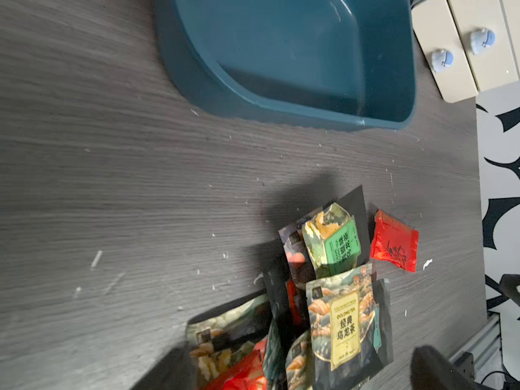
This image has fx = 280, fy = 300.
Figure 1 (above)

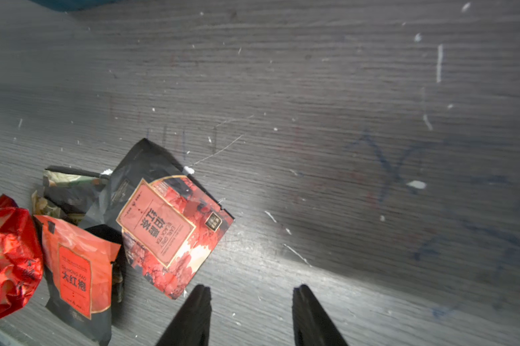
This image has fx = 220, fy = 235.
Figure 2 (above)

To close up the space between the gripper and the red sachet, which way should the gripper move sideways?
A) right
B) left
B) left
